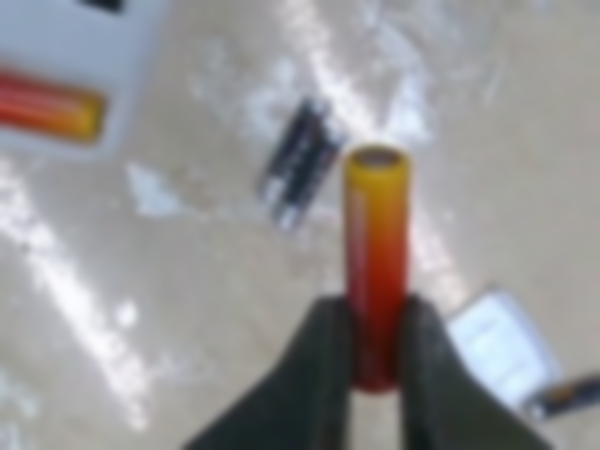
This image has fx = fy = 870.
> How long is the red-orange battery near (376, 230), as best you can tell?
About 4 centimeters
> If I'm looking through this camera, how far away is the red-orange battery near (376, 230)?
About 13 centimeters
